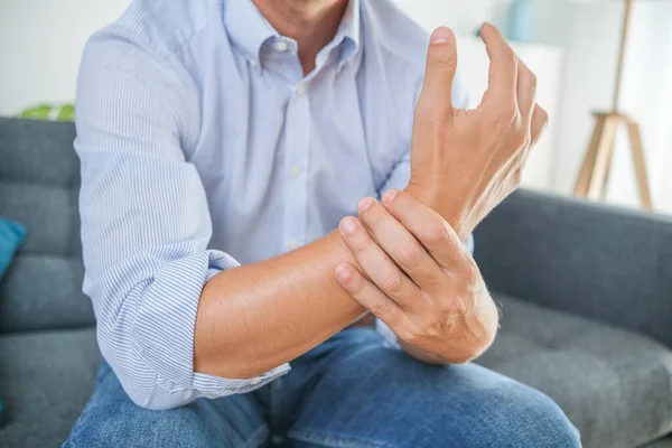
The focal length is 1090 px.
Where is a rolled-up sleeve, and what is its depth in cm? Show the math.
Pixel: (146, 224)
Edges: (112, 29), (173, 406)
Span in pixels = √((173 − 112)² + (406 − 29)²) = 382 px
Physical span ≈ 37.0 cm
Distance = focal length × physical span ÷ span in pixels = 1090 × 37.0 ÷ 382 = 105.6 cm
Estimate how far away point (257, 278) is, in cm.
102.2
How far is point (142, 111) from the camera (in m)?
1.112
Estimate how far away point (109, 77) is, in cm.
111.9
